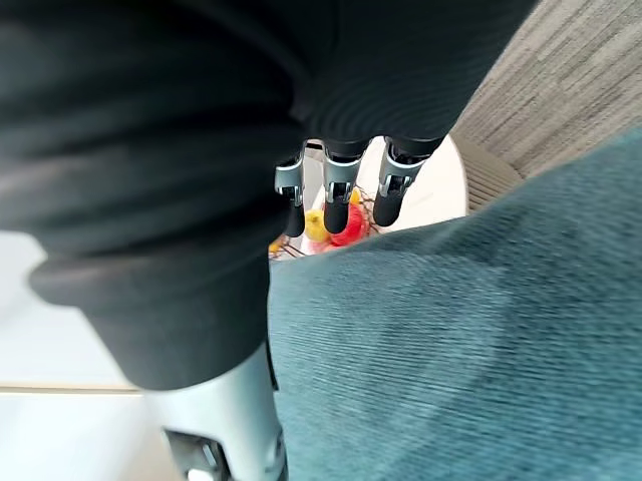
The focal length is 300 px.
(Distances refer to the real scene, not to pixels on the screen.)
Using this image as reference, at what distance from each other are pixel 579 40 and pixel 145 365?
100.4 centimetres

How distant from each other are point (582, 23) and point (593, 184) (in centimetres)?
86.8

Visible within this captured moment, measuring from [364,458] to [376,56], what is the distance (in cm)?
16.9

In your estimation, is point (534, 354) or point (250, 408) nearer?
point (250, 408)

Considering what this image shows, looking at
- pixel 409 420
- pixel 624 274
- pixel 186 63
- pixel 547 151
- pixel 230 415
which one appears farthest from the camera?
pixel 547 151

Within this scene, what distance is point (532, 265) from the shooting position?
13.0 cm

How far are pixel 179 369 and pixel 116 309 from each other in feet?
0.068

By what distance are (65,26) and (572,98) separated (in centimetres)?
93.0

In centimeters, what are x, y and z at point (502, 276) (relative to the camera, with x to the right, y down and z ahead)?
(8.5, 1.0, 13.7)

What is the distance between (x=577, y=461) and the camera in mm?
98

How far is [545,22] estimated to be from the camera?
0.724 meters

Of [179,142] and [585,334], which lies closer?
[179,142]

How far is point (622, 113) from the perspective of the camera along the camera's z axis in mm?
591

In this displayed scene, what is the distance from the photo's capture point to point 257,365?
0.080m

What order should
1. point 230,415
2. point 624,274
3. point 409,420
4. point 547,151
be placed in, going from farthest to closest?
point 547,151
point 409,420
point 624,274
point 230,415

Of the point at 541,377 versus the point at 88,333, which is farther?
the point at 88,333

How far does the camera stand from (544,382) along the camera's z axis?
110 mm

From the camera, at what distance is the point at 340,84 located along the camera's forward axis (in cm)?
6.8

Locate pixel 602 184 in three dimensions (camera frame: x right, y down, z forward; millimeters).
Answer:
(121, -29, 126)

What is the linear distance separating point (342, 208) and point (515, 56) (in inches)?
36.32

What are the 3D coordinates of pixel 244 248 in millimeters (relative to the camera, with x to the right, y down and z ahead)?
(-14, -1, 62)

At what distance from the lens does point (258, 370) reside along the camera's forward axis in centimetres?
8.1

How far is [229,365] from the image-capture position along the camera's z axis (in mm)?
74
